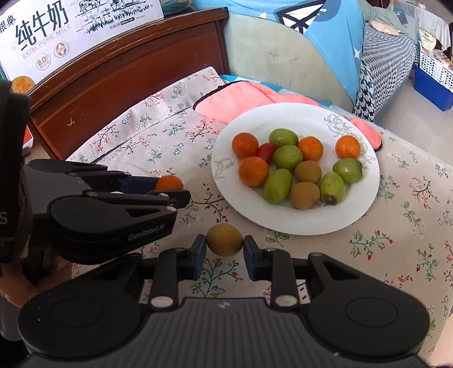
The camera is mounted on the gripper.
In this image, the depth of the orange @ (x=312, y=148) is roughly 214mm.
The real-world width of the matte tan round fruit @ (x=224, y=238) is close to 24mm.
Seen from the camera, the brown fruit @ (x=307, y=170) lies at a depth of 198mm.
Of the white plate and the matte tan round fruit @ (x=224, y=238), the more distant from the viewpoint is the white plate.
